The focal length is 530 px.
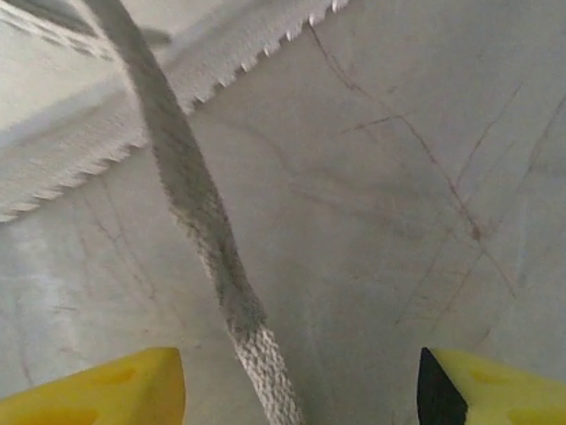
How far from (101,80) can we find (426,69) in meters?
0.061

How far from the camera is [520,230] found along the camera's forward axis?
99mm

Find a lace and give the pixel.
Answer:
(198,209)

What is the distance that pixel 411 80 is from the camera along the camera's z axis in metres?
0.097

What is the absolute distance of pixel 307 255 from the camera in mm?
102

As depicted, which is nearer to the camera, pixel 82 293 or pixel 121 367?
pixel 121 367

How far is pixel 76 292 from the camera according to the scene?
0.106m

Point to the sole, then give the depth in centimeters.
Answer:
[42,141], 10.2 centimeters

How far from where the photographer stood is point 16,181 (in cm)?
10.3

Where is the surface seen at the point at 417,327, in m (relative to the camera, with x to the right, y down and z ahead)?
(0.026, 0.022, 0.103)

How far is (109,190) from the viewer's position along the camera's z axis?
103 millimetres

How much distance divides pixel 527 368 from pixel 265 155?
64 millimetres

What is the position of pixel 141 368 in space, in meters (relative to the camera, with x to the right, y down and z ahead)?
(-0.022, 0.024, 0.084)

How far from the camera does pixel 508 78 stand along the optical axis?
0.315 ft

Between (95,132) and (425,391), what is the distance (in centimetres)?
7.6

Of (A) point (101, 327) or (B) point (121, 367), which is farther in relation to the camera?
(A) point (101, 327)

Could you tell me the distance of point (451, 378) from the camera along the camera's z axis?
8.0cm

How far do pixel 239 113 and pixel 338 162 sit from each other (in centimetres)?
2.1
